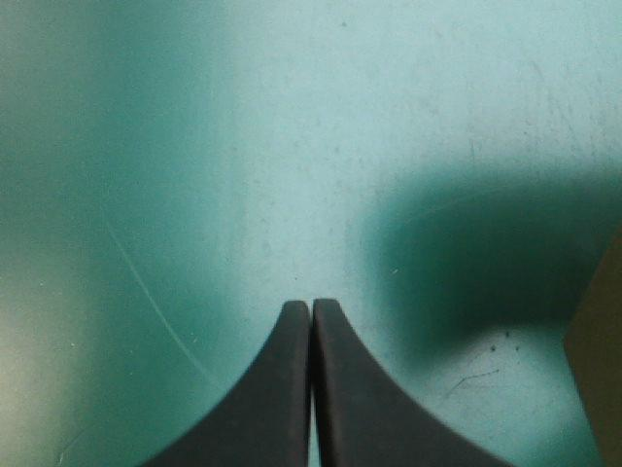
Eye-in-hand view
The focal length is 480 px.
From where the picture was taken, the spot at 198,244 is about 268 mm away.
From where the picture was taken, the spot at 468,377 is about 292 mm away.
From where the picture was taken, the spot at 228,443 is about 64 mm away.
From where the picture was taken, the spot at 178,357 is about 256 mm away.
